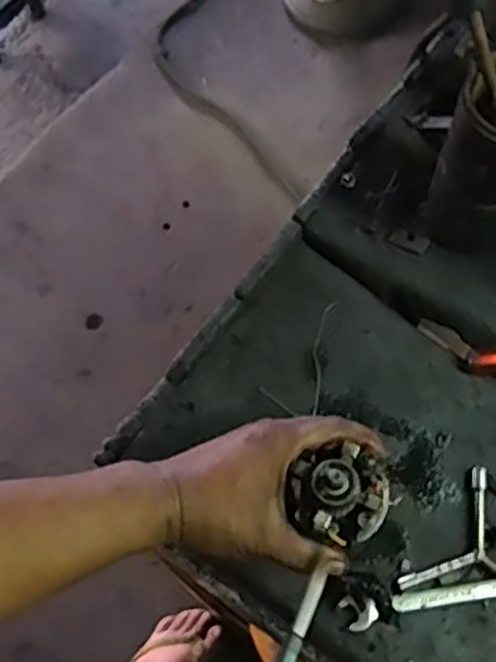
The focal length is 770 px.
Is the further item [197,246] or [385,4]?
[385,4]

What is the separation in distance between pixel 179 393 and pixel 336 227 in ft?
0.684

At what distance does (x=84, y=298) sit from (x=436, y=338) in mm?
1123

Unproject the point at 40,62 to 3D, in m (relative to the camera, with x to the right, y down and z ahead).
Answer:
(-0.582, -0.757, 2.244)

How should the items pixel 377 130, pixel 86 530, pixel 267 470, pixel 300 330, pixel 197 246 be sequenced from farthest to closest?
pixel 197 246
pixel 377 130
pixel 300 330
pixel 267 470
pixel 86 530

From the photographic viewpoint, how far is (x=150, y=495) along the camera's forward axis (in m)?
0.497

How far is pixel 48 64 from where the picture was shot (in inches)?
88.02

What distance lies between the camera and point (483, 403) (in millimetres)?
647

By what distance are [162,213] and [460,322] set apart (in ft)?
3.784

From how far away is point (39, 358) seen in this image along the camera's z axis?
161.9 cm

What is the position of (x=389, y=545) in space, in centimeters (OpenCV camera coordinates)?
(11.6, 17.4, 61.5)

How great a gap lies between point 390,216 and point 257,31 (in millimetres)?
1330

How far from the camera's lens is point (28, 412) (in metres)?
1.584

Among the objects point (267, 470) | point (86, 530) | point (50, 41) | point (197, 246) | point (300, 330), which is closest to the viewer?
point (86, 530)

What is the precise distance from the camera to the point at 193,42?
1888mm

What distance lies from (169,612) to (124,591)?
9.5cm

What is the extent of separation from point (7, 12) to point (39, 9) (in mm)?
100

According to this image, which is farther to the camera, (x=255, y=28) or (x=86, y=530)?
(x=255, y=28)

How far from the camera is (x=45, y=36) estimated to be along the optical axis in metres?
2.292

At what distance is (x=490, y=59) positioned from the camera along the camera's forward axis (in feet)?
1.778

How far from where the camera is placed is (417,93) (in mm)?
754

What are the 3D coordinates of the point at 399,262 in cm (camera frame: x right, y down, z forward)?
(13.8, -6.2, 69.6)

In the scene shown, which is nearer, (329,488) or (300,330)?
(329,488)
